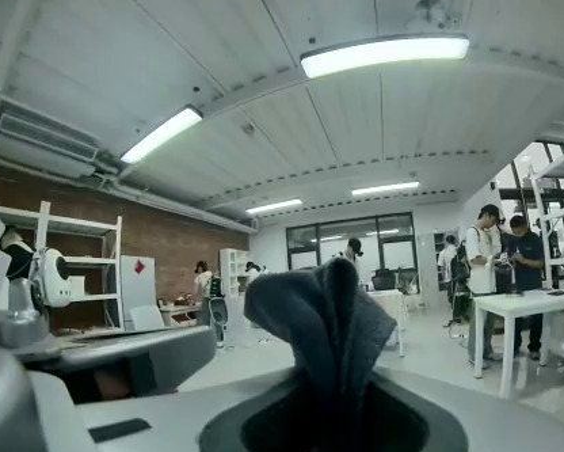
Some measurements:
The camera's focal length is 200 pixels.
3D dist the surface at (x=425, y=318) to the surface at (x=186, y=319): 440 cm
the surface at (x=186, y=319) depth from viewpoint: 311 cm
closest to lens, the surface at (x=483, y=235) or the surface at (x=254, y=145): the surface at (x=483, y=235)
